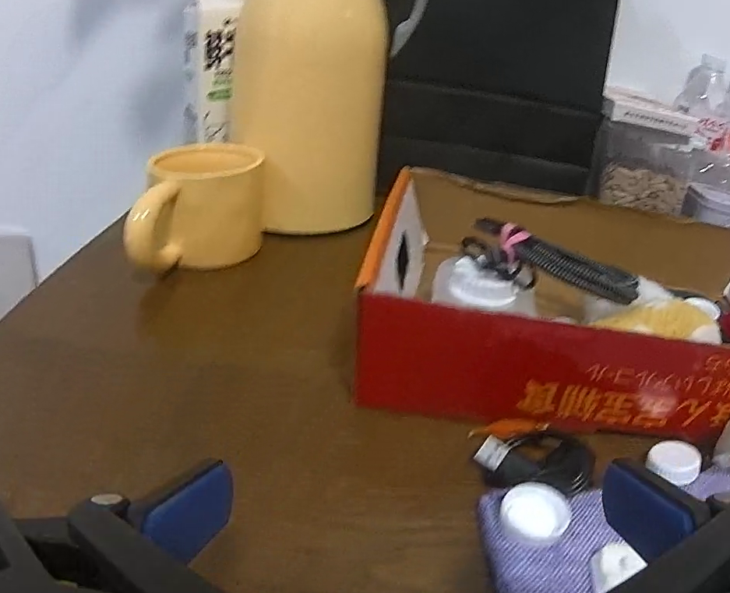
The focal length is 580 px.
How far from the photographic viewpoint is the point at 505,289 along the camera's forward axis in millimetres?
324

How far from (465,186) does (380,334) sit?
23.0cm

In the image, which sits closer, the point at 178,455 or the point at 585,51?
the point at 178,455

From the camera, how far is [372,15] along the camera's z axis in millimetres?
459

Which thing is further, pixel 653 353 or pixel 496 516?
pixel 653 353

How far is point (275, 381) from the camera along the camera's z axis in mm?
326

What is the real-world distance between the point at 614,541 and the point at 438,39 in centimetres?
51.6

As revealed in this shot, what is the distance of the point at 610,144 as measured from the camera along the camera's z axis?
0.57 metres

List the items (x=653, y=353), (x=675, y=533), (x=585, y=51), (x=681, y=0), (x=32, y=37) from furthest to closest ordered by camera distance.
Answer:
(x=32, y=37) → (x=681, y=0) → (x=585, y=51) → (x=653, y=353) → (x=675, y=533)

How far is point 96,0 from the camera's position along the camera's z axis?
26.91 inches

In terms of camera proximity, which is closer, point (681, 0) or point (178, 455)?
point (178, 455)

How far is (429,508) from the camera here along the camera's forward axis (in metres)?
0.25

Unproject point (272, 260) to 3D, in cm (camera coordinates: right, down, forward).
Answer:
(-7.5, -2.9, 46.6)

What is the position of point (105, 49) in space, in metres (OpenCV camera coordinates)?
(-0.374, -0.350, 0.715)

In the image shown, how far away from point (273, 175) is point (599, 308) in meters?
0.29

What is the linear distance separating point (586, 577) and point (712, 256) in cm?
36.9

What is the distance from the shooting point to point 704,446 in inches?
11.23

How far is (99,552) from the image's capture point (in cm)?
7.6

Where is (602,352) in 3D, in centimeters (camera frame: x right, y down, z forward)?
(11.6, 2.7, 26.7)

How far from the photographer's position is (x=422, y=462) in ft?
0.90

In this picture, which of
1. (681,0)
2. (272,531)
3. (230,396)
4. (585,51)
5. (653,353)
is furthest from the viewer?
(681,0)

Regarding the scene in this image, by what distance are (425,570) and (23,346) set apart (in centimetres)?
28.9

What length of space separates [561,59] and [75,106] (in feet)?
2.19
